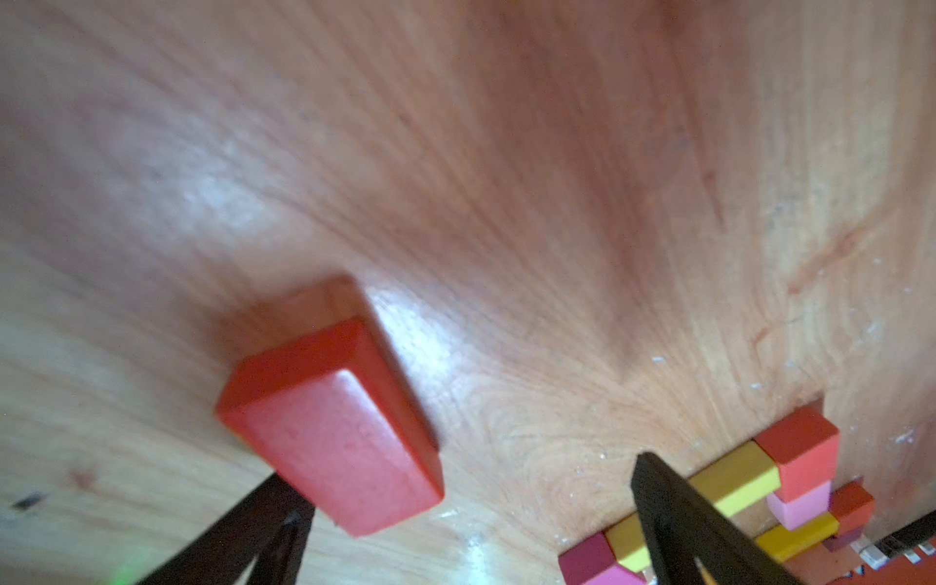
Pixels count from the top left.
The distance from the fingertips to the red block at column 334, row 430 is forty-four millimetres.
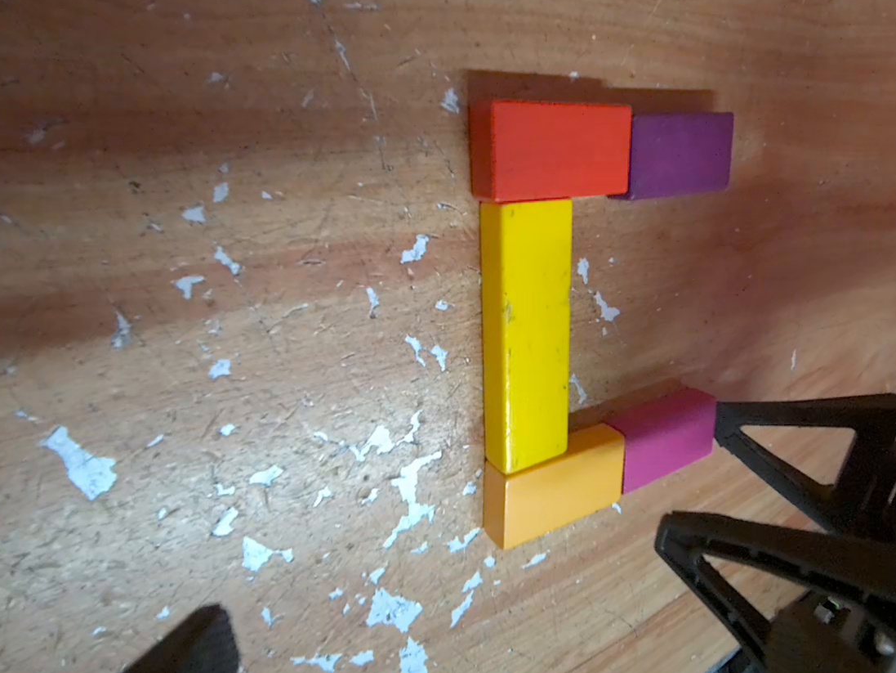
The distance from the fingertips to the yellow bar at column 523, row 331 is one hundred six millimetres.
